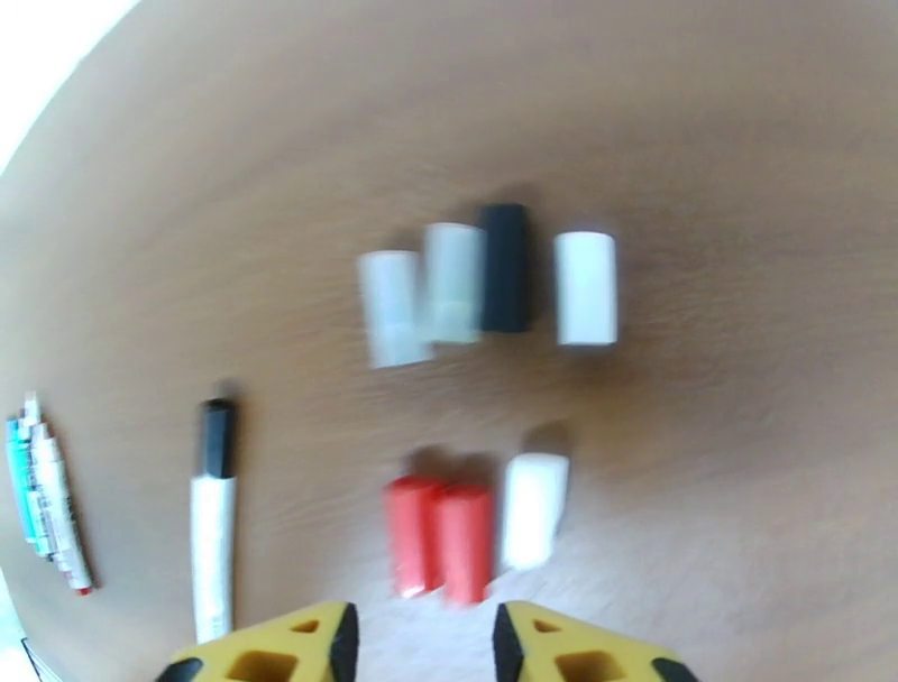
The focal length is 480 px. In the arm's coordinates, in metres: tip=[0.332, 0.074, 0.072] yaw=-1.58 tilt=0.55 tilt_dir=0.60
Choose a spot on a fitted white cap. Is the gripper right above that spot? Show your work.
Fitted white cap: pixel (534, 475)
Spot straight below the gripper: (502, 530)
Gap right in the image ≈ 0.010 m
Gap up in the image ≈ 0.018 m
Image right, in the arm's axes = (cos(yaw), sin(yaw)) = (cos(-1.58), sin(-1.58)) = (-0.009, -1.000)
Image up, in the arm's axes = (-sin(yaw), cos(yaw)) = (1.000, -0.009)
Move = gap right × image right + gap up × image up = 0.010 × (-0.009, -1.000) + 0.018 × (1.000, -0.009) = (0.018, -0.010) m
New position = tip + move = (0.332, 0.074) + (0.018, -0.010) = (0.350, 0.064) m
Length of the move = √(0.018² + (-0.010)²) = 0.021 m
Lined up (within 0.02 m)? 0.021 ≥ 0.02, so no
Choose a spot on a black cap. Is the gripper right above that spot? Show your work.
Black cap: pixel (503, 221)
Spot straight below the gripper: (502, 530)
Gap right in the image ≈ 0.002 m
Gap up in the image ≈ 0.092 m
Image right, in the arm's axes = (cos(yaw), sin(yaw)) = (cos(-1.58), sin(-1.58)) = (-0.009, -1.000)
Image up, in the arm's axes = (-sin(yaw), cos(yaw)) = (1.000, -0.009)
Move = gap right × image right + gap up × image up = 0.002 × (-0.009, -1.000) + 0.092 × (1.000, -0.009) = (0.092, -0.003) m
New position = tip + move = (0.332, 0.074) + (0.092, -0.003) = (0.424, 0.071) m
Length of the move = √(0.092² + (-0.003)²) = 0.092 m
Lined up (within 0.02 m)? 0.092 ≥ 0.02, so no
